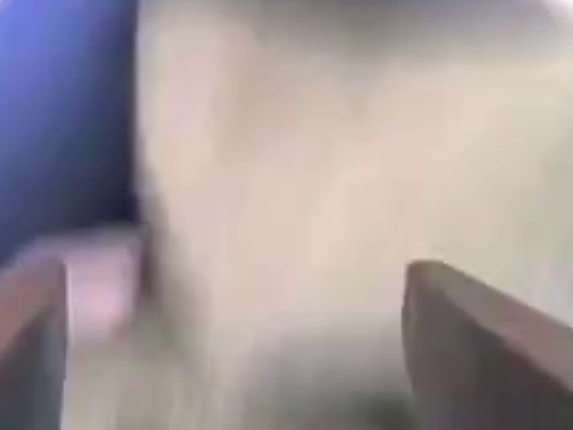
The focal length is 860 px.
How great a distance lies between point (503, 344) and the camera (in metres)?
0.09

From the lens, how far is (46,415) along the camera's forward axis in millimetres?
86

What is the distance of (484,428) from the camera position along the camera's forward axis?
0.09 m

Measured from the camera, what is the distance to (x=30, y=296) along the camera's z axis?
0.09m

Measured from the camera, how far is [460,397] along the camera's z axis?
0.321ft

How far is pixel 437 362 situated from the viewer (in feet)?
0.34
